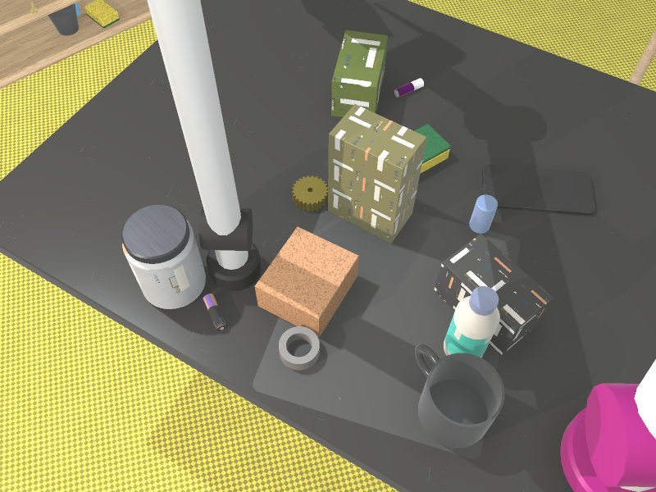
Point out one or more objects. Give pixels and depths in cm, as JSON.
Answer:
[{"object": "battery", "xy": [215, 312], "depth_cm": 83.7}, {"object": "gear", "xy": [310, 193], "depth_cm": 93.7}]

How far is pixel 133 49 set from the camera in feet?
6.807

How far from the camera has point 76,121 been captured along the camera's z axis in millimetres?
1034

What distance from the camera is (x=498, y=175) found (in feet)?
3.184

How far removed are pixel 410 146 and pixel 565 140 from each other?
1.155 ft

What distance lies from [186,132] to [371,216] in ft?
1.086

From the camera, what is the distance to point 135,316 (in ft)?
2.785

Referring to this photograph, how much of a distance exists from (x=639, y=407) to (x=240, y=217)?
18.42 inches

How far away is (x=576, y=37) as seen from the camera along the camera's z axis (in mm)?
2122

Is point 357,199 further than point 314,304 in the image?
Yes

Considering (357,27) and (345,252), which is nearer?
(345,252)

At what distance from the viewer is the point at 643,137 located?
102.5cm

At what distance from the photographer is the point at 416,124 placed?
103.6cm

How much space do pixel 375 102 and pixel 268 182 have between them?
0.685 feet

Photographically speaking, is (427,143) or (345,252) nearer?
(345,252)

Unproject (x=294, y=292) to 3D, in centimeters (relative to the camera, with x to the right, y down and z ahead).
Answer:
(-4.1, 5.7, 80.7)

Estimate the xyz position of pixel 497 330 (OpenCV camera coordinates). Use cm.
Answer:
(20.5, 10.3, 79.4)

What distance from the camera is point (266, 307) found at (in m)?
0.844
